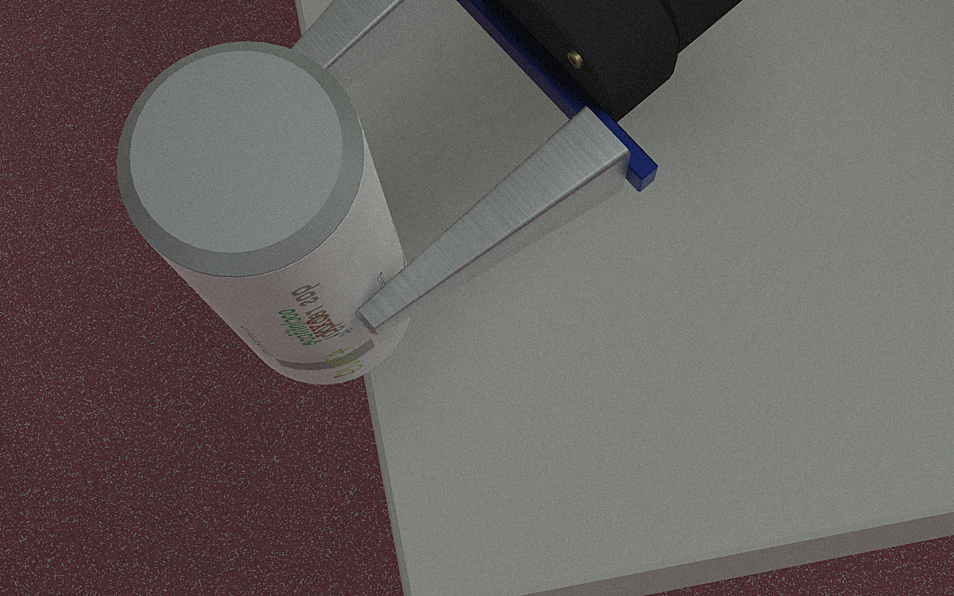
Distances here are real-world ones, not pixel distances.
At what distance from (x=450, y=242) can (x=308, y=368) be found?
0.066 m

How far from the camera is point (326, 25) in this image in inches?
13.85

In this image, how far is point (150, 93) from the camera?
28.9 cm

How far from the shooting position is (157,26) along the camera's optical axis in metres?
1.725

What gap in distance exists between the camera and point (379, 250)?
0.328 metres

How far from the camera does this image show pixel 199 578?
132.7 cm

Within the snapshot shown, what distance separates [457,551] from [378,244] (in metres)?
0.201

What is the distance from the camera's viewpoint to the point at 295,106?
11.26 inches

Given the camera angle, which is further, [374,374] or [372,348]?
[374,374]

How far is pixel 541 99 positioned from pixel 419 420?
0.172 meters

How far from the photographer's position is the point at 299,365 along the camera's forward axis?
375 millimetres

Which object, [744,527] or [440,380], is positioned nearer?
[744,527]

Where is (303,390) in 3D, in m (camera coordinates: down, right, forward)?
(0.098, -0.185, 1.442)

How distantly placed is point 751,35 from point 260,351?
0.354 m

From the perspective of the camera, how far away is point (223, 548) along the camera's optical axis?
4.408 ft

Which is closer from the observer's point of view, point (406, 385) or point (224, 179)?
point (224, 179)

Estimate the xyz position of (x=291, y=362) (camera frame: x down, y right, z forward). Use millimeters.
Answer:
(18, -51, 371)

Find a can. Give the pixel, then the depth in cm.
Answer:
(265, 204), 28.1 cm
